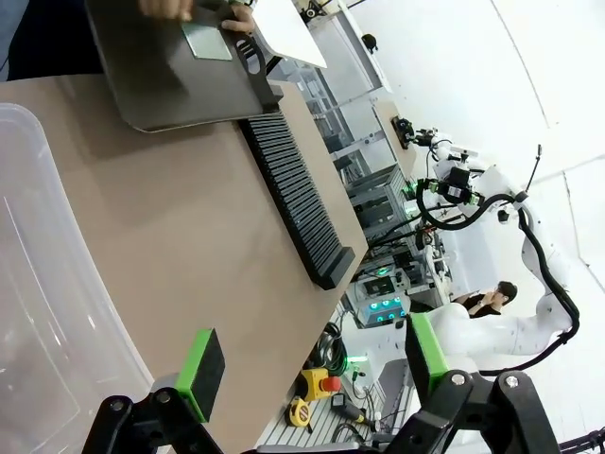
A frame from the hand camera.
From this vantage point, how far off is point (372, 407)? Measure in meters. Round it. 1.1 m.
From this vantage point, how far off is point (388, 24)? Measure in meters. Round it. 3.5 m.
From this vantage point, how far off is point (424, 26)? Measure in meters. Round it. 3.4 m.
From this vantage point, how far off is point (594, 281)? Measure in meters. Round it. 3.2 m.
From this vantage point, how far off is point (198, 193)? Measure in meters. Round it. 0.5 m.
From this vantage point, how far off is point (574, 184)? Measure in meters. Round it. 3.4 m.
